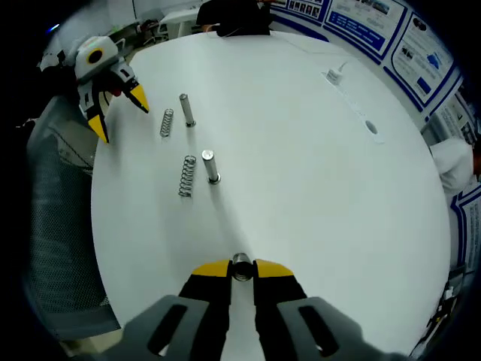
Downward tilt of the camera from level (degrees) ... 68
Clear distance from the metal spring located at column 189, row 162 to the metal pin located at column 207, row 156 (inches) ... 0.8
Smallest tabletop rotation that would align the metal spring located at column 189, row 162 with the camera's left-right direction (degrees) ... 88
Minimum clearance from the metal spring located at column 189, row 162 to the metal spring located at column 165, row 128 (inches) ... 2.1
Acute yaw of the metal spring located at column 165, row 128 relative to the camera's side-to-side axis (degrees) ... 84
